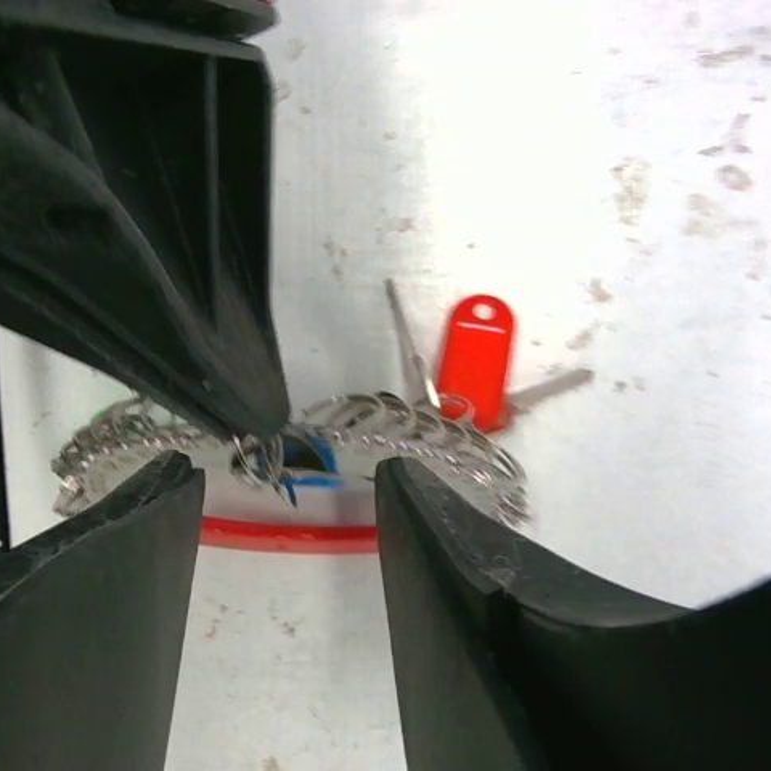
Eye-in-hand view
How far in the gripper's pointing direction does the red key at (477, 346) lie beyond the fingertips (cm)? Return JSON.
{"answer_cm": 7.9}
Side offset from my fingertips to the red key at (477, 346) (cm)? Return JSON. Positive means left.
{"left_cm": -6.3}
